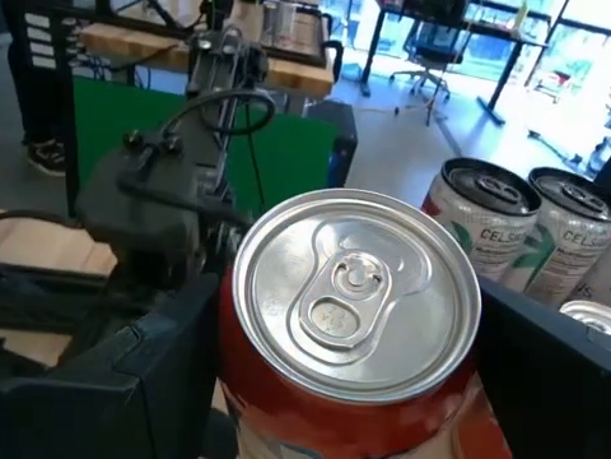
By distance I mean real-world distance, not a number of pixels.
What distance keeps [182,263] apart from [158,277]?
1.9 centimetres

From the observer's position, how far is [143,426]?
2.46 inches

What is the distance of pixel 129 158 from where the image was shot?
0.774 feet

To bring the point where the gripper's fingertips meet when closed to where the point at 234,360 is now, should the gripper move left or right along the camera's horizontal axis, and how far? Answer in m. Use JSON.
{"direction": "left", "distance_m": 0.028}

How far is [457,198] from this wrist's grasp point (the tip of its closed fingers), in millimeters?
125

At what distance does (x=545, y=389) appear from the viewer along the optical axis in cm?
7.3

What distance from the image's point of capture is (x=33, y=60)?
1.354 m

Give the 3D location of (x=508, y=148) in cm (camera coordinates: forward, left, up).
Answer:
(340.3, -170.3, 67.9)

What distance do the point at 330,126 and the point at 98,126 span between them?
74.9 cm

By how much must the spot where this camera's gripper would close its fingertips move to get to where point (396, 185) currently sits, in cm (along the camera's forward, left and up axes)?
(243.6, -55.0, 29.0)

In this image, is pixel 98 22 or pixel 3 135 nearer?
pixel 98 22

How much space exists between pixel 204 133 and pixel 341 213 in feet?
0.929

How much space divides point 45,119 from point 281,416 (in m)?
2.251

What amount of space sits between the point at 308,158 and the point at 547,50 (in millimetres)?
3775

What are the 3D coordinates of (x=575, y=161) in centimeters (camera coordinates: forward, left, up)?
(337.7, -226.9, 57.1)

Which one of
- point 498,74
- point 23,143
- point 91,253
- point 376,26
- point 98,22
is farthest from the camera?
point 498,74

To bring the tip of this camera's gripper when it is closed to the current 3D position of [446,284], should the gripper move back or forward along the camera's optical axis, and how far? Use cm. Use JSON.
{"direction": "back", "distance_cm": 1.9}

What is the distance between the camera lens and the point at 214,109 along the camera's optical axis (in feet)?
1.209

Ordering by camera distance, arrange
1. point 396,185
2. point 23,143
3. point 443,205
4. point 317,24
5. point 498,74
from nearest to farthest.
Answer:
point 443,205 < point 317,24 < point 23,143 < point 396,185 < point 498,74

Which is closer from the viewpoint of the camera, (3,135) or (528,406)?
(528,406)

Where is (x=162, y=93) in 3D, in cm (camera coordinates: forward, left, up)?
(126.8, 43.8, 41.6)

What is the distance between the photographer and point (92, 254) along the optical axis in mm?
536

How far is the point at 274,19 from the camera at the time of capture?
1468 mm

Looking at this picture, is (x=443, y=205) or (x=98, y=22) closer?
(x=443, y=205)

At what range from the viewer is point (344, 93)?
371.9cm

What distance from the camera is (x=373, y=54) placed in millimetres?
3906

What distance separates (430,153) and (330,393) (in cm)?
314.4
